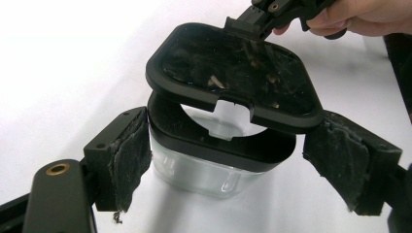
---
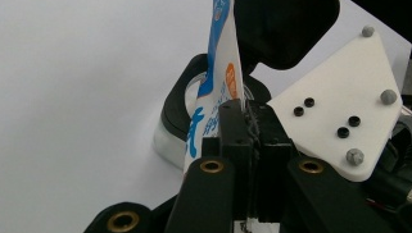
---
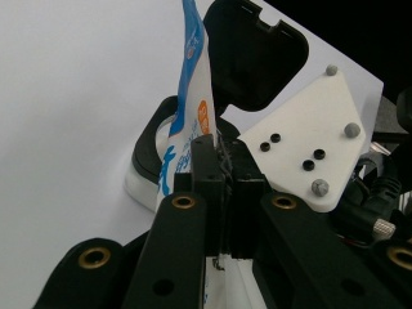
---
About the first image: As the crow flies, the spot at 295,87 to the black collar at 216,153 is 4.5cm.
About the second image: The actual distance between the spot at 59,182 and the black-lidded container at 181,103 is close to 12.5cm.
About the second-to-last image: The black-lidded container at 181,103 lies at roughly 20.0cm from the camera.
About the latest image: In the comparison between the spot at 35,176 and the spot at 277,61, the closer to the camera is the spot at 277,61.
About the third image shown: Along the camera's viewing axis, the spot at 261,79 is 20.6cm out.
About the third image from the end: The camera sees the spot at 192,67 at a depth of 8.5cm.
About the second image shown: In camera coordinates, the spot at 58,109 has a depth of 25.6cm.
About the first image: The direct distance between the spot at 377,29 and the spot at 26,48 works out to 34.7cm.
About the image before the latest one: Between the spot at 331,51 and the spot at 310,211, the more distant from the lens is the spot at 331,51.
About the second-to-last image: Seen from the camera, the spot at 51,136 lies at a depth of 24.5cm.
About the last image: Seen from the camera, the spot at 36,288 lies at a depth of 20.4cm.
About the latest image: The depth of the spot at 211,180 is 8.2cm.
